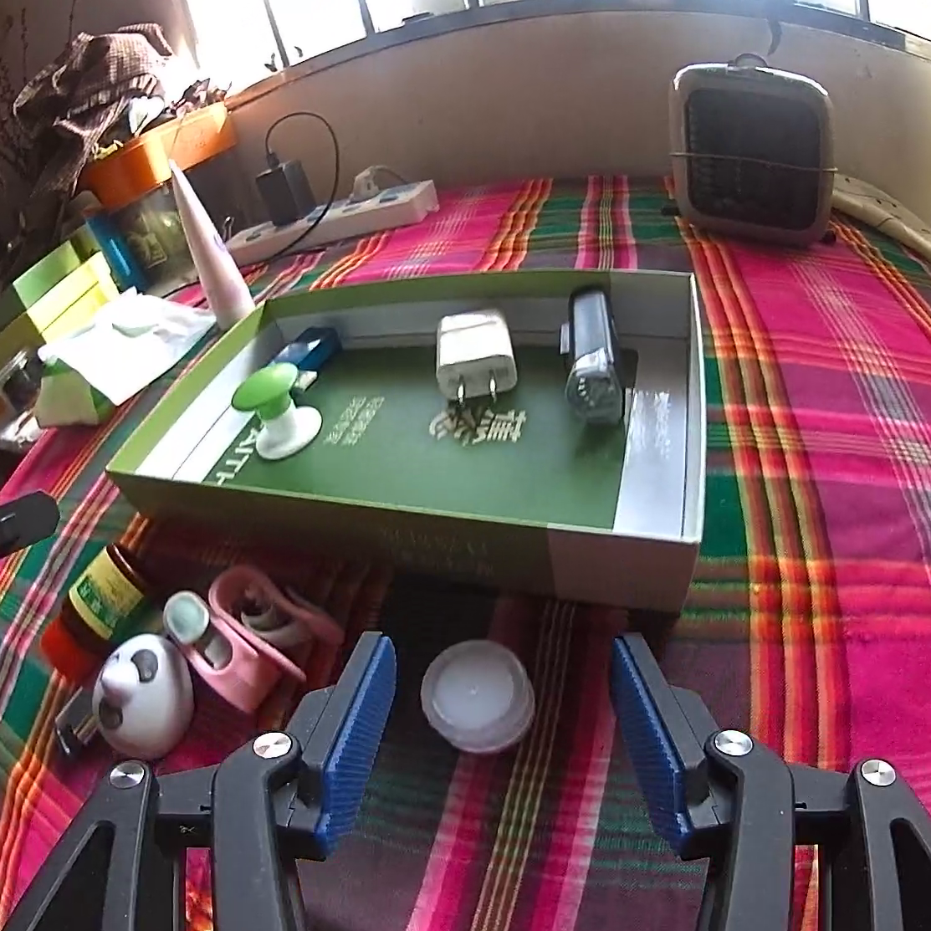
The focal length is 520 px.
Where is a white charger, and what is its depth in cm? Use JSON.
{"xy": [474, 351], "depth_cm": 20.7}
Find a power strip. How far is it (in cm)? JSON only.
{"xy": [405, 204], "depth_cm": 40.7}
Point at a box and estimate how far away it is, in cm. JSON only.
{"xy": [521, 498], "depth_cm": 17.9}
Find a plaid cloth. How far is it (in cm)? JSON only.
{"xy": [916, 589], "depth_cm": 12.6}
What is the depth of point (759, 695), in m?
0.12
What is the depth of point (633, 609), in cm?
14.5
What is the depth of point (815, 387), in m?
0.19
